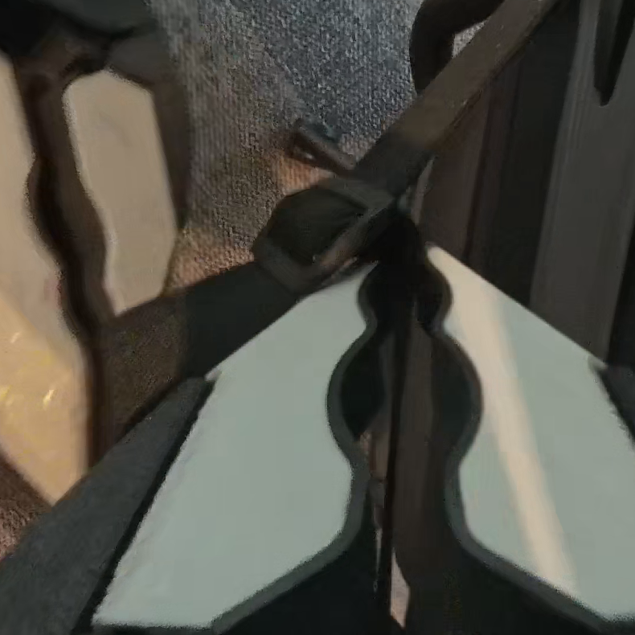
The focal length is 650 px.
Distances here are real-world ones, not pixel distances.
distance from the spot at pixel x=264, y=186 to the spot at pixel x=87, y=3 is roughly 692 millimeters
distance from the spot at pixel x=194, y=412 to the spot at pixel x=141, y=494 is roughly 15 millimeters
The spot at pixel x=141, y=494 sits 81 millimeters from the camera.
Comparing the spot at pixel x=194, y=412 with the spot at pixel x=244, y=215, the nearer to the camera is the spot at pixel x=194, y=412.
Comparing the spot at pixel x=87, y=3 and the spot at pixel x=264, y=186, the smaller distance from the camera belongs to the spot at pixel x=87, y=3.
